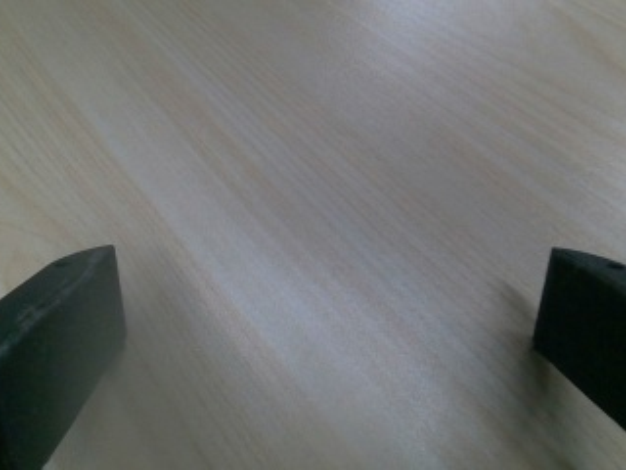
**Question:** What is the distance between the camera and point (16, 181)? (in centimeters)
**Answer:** 11.2

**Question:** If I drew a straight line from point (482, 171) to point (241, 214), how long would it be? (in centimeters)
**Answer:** 6.8

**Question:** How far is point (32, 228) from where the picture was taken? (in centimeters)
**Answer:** 10.6

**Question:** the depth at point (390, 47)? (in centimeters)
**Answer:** 14.3

